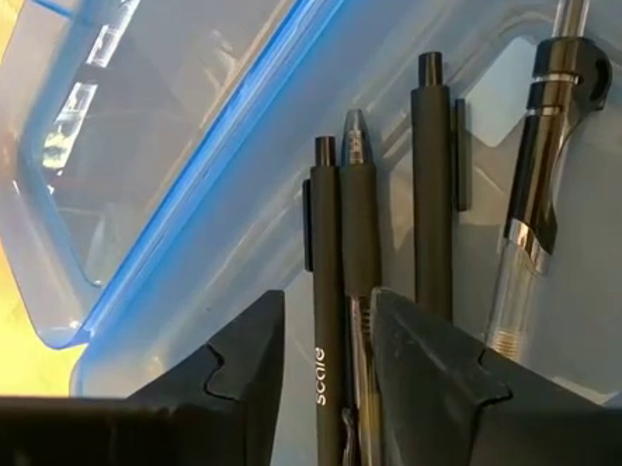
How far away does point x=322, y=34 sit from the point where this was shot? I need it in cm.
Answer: 13.9 cm
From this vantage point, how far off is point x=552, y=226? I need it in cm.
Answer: 10.8 cm
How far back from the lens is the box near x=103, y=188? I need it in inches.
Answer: 7.5 in
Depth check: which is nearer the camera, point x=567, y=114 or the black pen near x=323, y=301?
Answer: Point x=567, y=114
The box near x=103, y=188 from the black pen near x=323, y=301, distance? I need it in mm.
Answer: 118 mm
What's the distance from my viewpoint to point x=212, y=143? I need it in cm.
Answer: 16.1 cm
